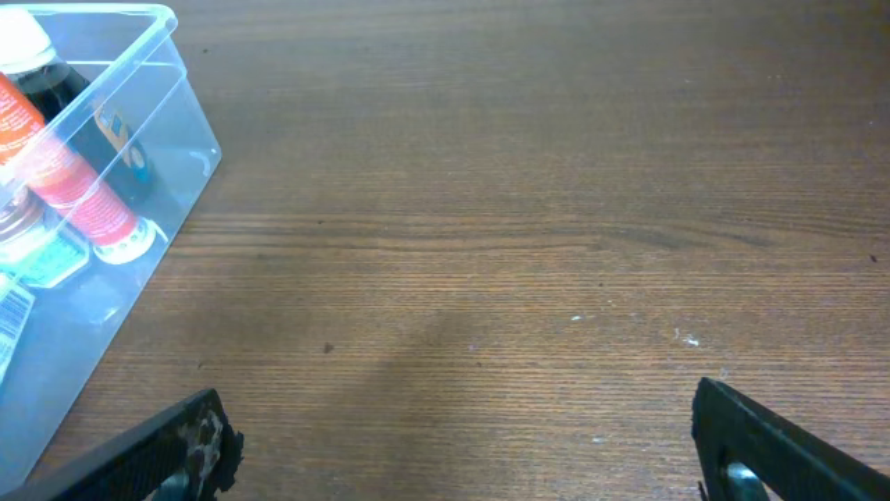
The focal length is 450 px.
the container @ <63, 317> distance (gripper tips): 22cm.
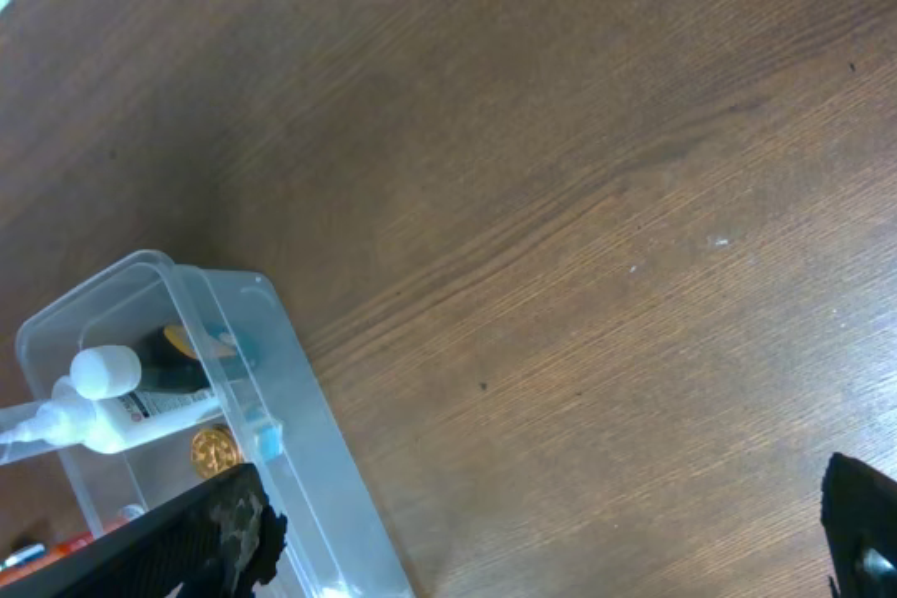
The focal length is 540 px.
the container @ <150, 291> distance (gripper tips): 35cm.
